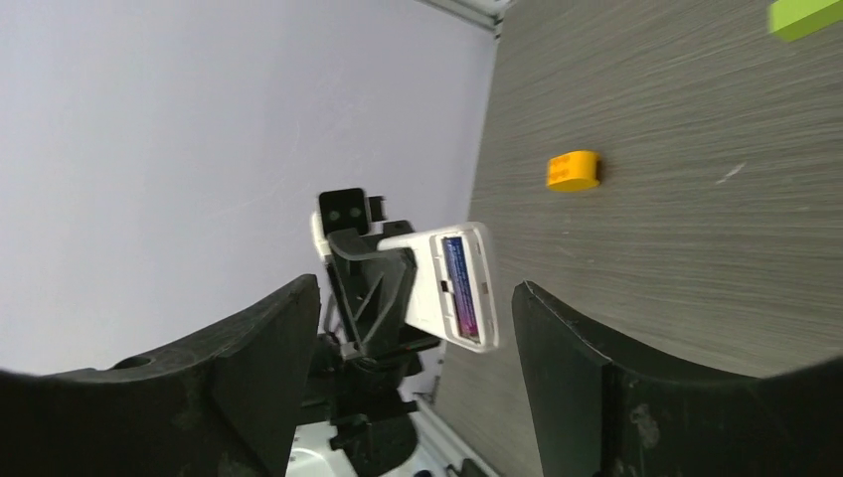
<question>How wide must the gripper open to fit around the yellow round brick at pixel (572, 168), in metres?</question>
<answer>Approx. 0.05 metres.</answer>
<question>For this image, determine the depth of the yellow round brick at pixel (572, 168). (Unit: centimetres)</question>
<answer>Approx. 47 centimetres.</answer>
